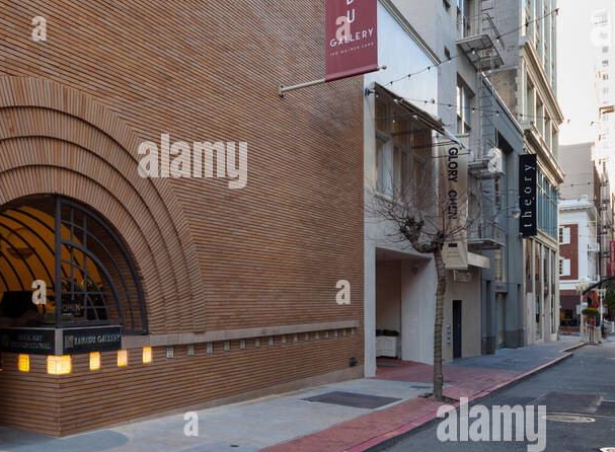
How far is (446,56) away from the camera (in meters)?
26.6

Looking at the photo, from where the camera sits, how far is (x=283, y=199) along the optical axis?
1607 cm

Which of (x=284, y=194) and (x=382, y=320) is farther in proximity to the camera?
(x=382, y=320)

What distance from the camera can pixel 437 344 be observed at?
16.2 m

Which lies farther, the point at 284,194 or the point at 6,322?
the point at 284,194

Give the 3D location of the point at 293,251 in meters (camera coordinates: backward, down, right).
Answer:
(-16.46, 0.58, -0.38)

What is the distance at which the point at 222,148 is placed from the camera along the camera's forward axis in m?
14.0

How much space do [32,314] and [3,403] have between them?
1.55 meters

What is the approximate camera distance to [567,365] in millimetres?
29926

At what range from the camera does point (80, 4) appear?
33.6 feet

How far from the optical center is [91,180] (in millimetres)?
10418

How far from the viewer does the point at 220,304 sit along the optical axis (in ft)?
44.5

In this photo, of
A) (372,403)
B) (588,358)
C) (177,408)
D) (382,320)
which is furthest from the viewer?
(588,358)

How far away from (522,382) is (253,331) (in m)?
10.8

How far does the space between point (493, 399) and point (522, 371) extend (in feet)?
23.8

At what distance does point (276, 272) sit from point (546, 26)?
156ft

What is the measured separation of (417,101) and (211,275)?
12.5 meters

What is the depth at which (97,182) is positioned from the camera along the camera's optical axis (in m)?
10.5

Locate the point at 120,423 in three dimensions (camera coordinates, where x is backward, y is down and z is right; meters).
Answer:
(-10.76, 3.03, -2.89)

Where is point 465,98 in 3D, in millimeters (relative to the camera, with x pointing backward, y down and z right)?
(-30160, -5146, 6188)

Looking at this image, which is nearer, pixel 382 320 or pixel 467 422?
pixel 467 422

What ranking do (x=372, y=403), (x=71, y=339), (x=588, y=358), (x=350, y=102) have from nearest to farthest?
1. (x=71, y=339)
2. (x=372, y=403)
3. (x=350, y=102)
4. (x=588, y=358)

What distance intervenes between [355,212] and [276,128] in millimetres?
4621
